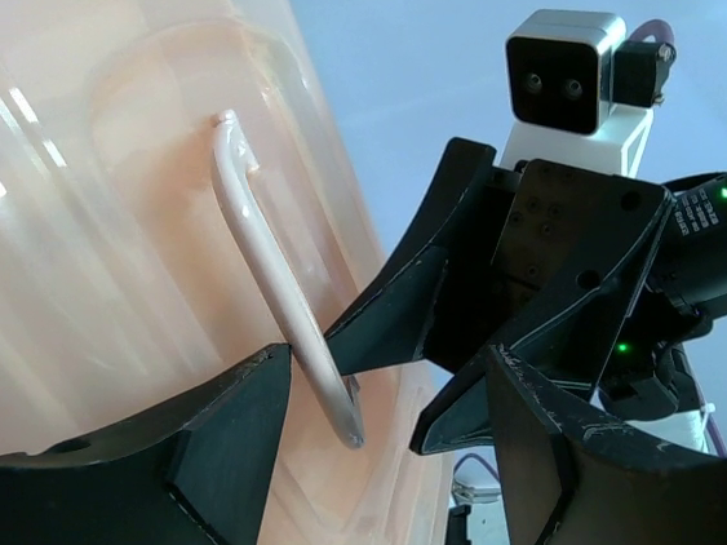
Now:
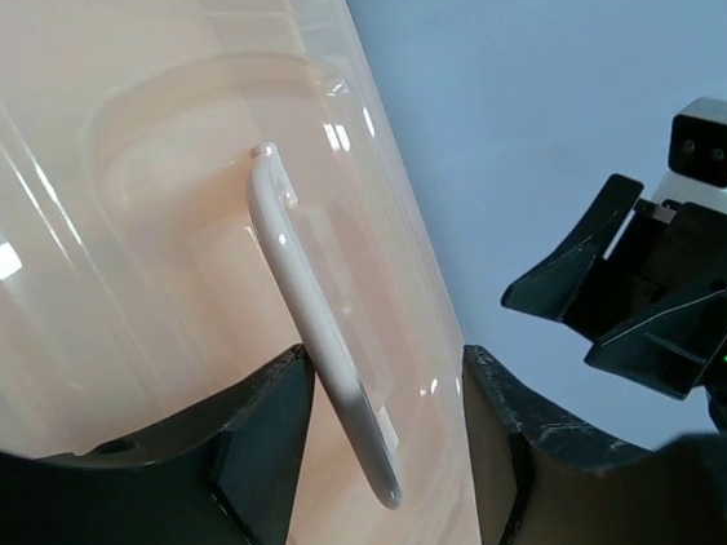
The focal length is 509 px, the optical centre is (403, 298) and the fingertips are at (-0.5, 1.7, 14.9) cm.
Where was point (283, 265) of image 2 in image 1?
[247, 238]
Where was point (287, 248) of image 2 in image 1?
[250, 221]
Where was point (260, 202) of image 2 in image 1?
[221, 173]
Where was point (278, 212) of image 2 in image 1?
[239, 184]
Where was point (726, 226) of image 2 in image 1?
[589, 187]
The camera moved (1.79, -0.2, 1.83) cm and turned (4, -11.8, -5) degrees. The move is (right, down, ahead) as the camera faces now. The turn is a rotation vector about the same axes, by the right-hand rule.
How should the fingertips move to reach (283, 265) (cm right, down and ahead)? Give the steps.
Match in image 1: (247, 238)
Lens distortion: small
With the camera's turn undone = (247, 238) rotated by (-4, 11.8, 5) degrees = (361, 267)
Parallax in x = 361 − 283 = 78 px
Pixels from centre = 361 − 403 = -42 px
Depth = (focal length × move right − pixels from centre × move ahead) / parallax = (509 × 1.79 − (-42) × 1.83) / 78 = (911.11 − (-76.86)) / 78 = 987.97 / 78 = 12.7 cm
Right of the camera = (x − centre x) × depth / focal length = (283 − 403) × 12.7 / 509 = -3.0 cm
Down from the camera = (y − centre y) × depth / focal length = (265 − 298) × 12.7 / 509 = -0.8 cm
Offset = (right, down, depth) − fingertips = (-3.0, -0.8, 12.7) − (-0.5, 1.7, 14.9) = (-2.5, -2.5, -2.2) cm
Between the fingers? no
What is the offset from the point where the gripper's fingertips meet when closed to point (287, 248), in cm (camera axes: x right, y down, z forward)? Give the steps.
Match in image 1: (250, 221)
Lens distortion: small
With the camera's turn undone = (250, 221) rotated by (-4, 11.8, 5) degrees = (365, 251)
Parallax in x = 365 − 287 = 78 px
Pixels from centre = 365 − 403 = -38 px
Depth = (focal length × move right − pixels from centre × move ahead) / parallax = (509 × 1.79 − (-38) × 1.83) / 78 = (911.11 − (-69.54)) / 78 = 980.65 / 78 = 12.6 cm
Right of the camera = (x − centre x) × depth / focal length = (287 − 403) × 12.6 / 509 = -2.9 cm
Down from the camera = (y − centre y) × depth / focal length = (248 − 298) × 12.6 / 509 = -1.2 cm
Offset = (right, down, depth) − fingertips = (-2.9, -1.2, 12.6) − (-0.5, 1.7, 14.9) = (-2.4, -2.9, -2.3) cm
Between the fingers? no
